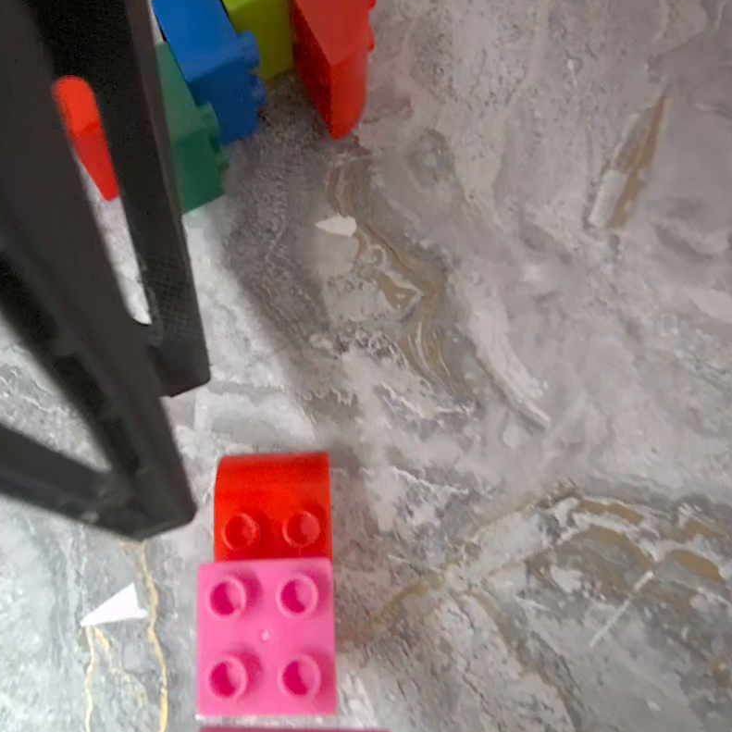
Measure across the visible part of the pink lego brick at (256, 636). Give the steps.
Real span ≈ 3.1 cm
Edge pixels: (198, 638), (334, 635)
Span in the image = √((334 - 198)² + (638 - 635)²) = 136 px
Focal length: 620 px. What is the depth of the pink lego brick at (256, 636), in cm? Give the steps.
Depth = focal length × real span / span in the image = 620 × 3.1 / 136 = 14.1 cm
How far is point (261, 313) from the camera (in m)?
0.200
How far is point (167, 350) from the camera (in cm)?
13.8
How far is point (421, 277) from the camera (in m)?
0.198
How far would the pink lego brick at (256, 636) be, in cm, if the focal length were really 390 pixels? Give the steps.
Depth = focal length × real span / span in the image = 390 × 3.1 / 136 = 8.9 cm
